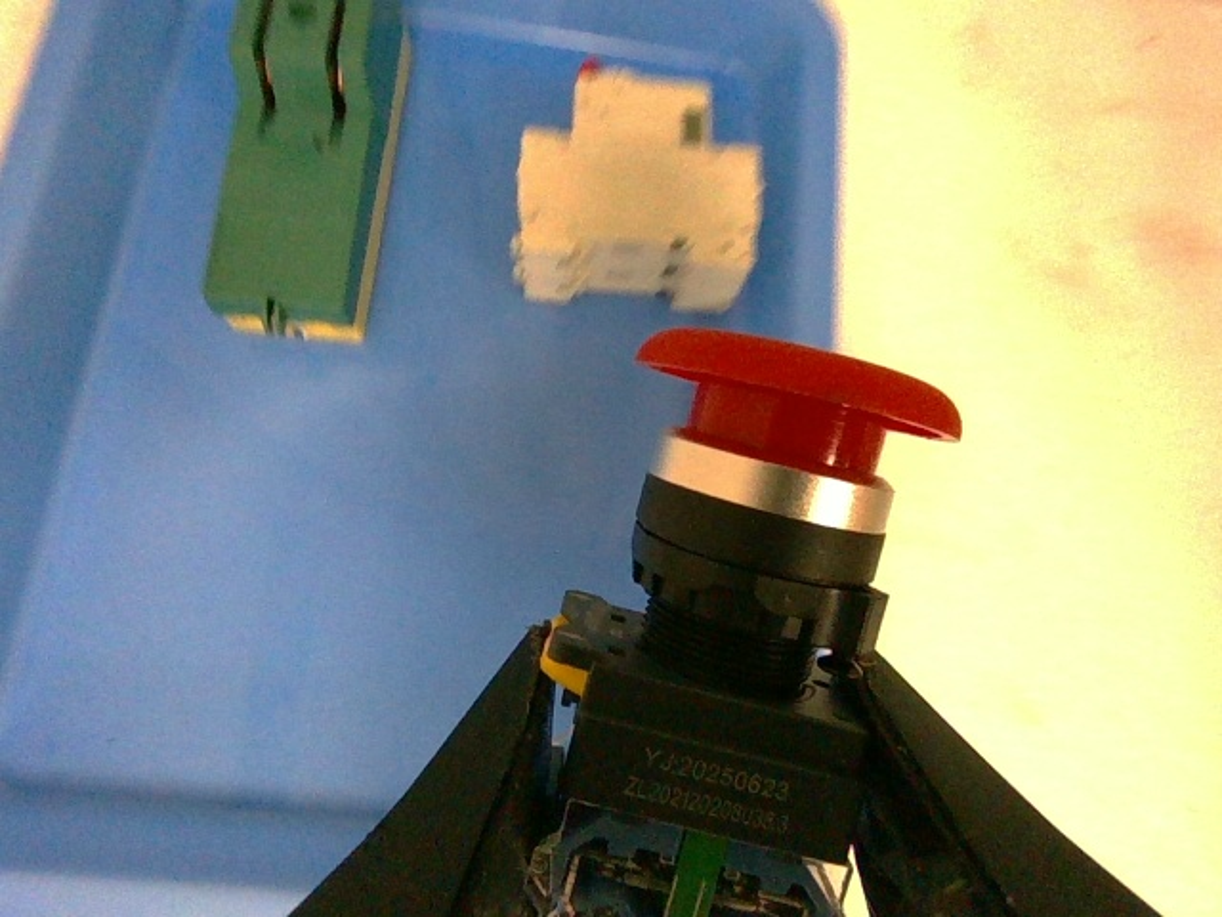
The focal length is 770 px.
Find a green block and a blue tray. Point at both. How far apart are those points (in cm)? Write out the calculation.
Green block: pixel (319, 65), depth ≈ 23.9 cm
Blue tray: pixel (277, 549), depth ≈ 24.1 cm
Offset in the image plane ≈ 15.4 cm
Depth offset = 24.1 − 23.9 = 0.2 cm
Distance = √(offset in the image plane² + depth offset²) = √(15.4² + 0.2²) = 15.4 cm
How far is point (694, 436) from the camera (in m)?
0.088
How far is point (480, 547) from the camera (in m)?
0.246
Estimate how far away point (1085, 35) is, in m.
0.325
